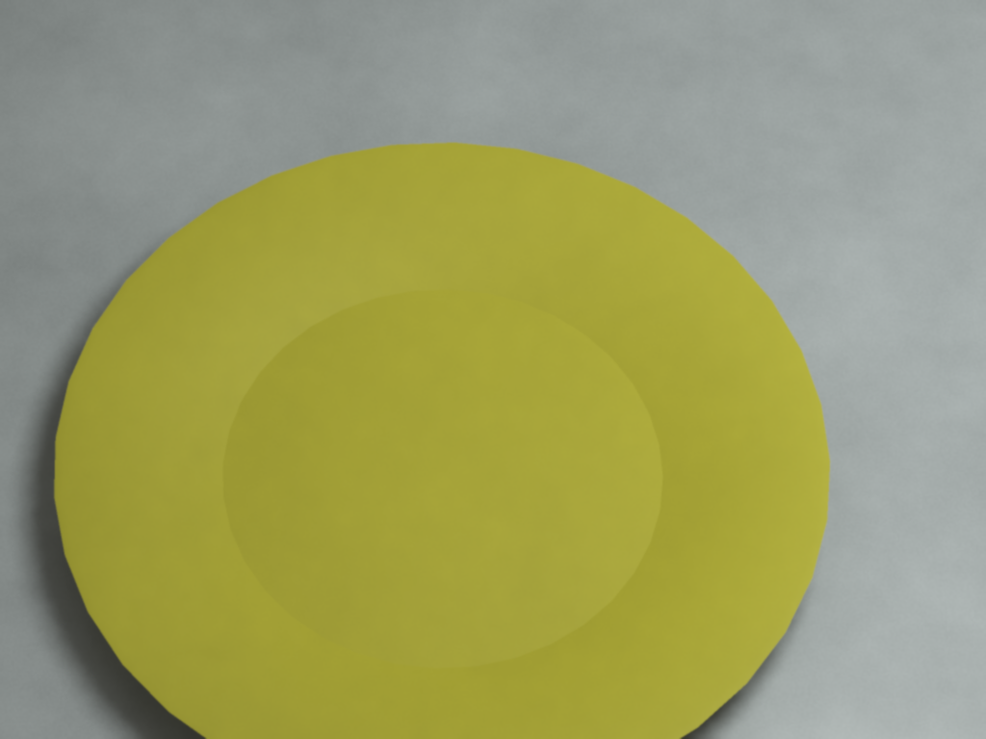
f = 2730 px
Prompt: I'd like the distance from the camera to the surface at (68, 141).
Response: 93.5 cm.

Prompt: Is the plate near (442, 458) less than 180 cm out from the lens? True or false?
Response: True.

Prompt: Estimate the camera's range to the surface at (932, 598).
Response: 84.6 cm.

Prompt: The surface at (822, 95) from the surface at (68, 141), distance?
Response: 26.2 cm.

